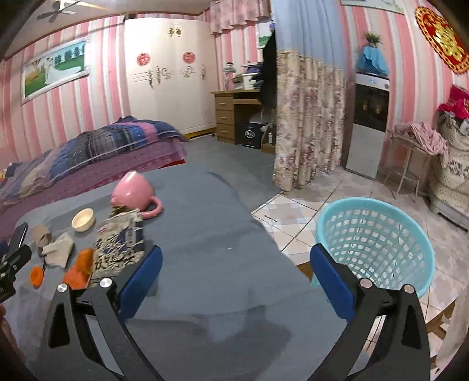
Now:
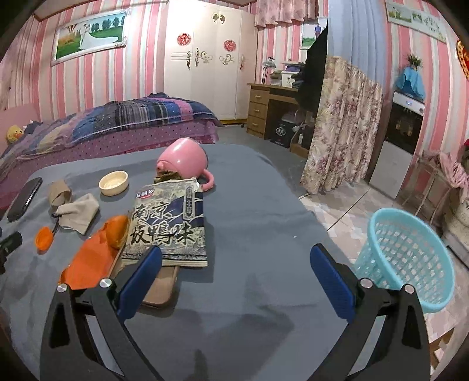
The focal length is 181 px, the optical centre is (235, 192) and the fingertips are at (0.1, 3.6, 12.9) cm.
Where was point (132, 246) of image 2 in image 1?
[96, 273]
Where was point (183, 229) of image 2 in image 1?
[128, 255]
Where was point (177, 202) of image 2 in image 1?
[123, 232]
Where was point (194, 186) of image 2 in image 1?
[135, 217]
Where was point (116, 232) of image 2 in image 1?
[84, 263]
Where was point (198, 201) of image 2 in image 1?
[138, 229]
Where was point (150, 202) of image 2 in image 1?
[105, 235]
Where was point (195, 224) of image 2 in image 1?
[137, 249]
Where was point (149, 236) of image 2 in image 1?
[105, 263]
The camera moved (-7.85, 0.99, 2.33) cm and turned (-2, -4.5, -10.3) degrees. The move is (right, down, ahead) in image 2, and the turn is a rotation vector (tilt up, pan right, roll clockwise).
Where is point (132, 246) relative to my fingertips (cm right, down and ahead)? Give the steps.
Match in image 1: (96, 273)
Lens distortion: too large to triangulate
Depth by eye: about 16.8 cm
Right of the camera: about -11.3 cm
Down from the camera: about 5.9 cm
From the fingertips = (right, down, depth) - fingertips = (-11.3, 5.9, 16.8) - (0.1, 3.6, 12.9) = (-11.4, 2.3, 3.9) cm
Between the fingers? no
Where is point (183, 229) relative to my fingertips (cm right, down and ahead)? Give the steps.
Match in image 1: (128, 255)
Lens distortion: too large to triangulate
Depth by eye: about 18.3 cm
Right of the camera: about -5.4 cm
Down from the camera: about 3.9 cm
From the fingertips = (right, down, depth) - fingertips = (-5.4, 3.9, 18.3) - (0.1, 3.6, 12.9) = (-5.5, 0.3, 5.4) cm
Between the fingers? no
